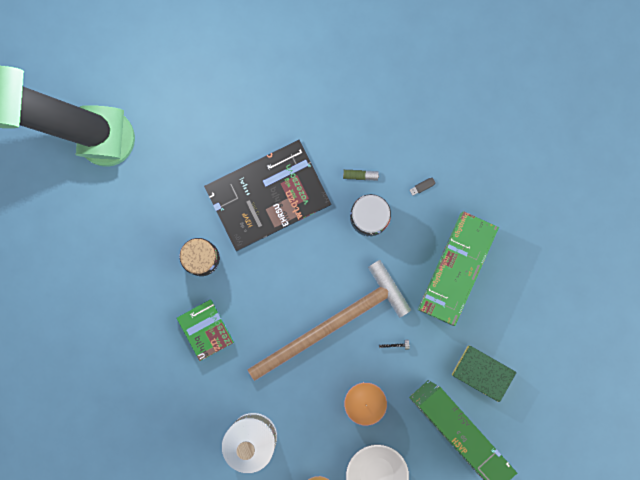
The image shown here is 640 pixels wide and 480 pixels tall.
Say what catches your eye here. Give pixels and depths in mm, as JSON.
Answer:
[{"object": "book", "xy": [267, 195], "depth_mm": 2940}]

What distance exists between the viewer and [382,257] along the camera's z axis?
2950mm

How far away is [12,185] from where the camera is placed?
9.699ft

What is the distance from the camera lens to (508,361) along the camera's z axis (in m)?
2.94

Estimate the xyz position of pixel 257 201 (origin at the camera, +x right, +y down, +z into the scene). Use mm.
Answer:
(-116, -71, 2939)

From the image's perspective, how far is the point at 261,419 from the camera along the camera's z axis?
9.248 ft

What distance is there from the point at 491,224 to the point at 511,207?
8.6 cm

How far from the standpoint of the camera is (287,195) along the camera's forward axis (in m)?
2.94

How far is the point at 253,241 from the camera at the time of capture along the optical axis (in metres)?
2.94

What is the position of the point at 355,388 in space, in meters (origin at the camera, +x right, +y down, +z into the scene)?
(0.065, 0.270, 2.886)

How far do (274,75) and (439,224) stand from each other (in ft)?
1.36

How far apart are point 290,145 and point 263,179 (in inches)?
3.17

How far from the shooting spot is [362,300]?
9.592ft

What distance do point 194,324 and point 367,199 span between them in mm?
394

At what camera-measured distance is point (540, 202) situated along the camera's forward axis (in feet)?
9.70
